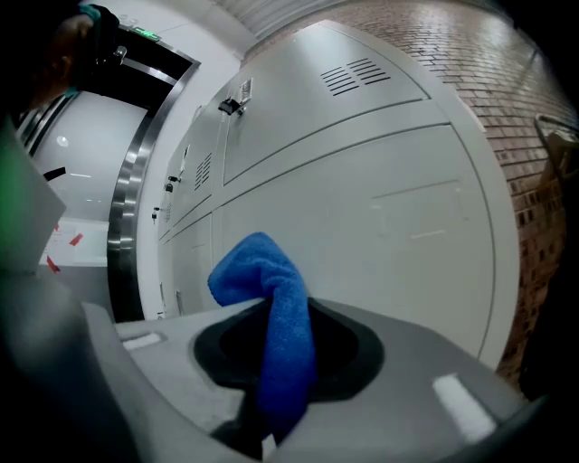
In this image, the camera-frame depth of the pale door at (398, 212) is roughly 7.8 cm.
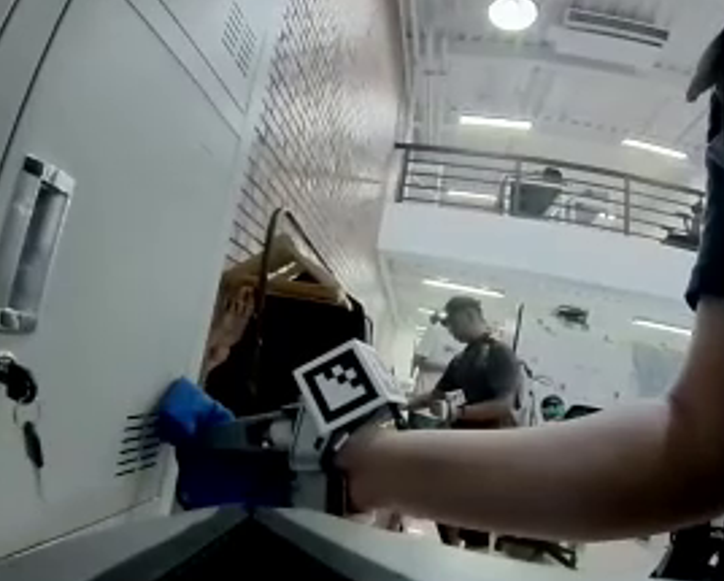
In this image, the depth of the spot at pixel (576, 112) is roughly 535.9 cm.
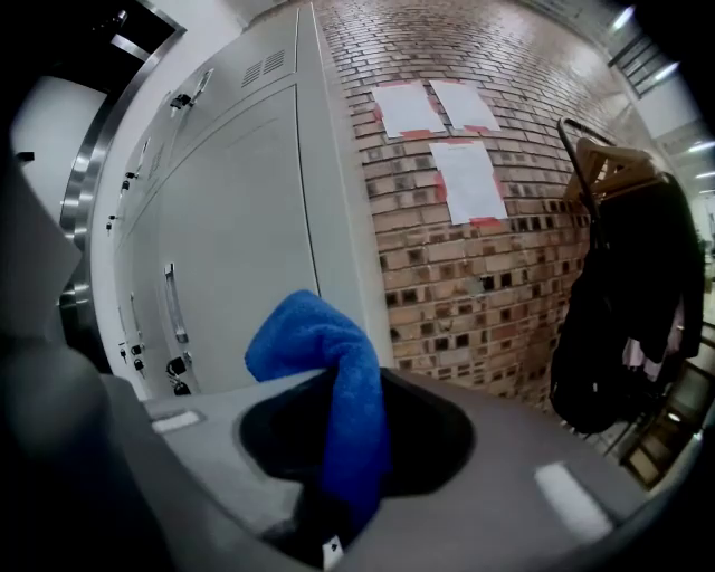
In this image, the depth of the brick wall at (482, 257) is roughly 47.4 cm.
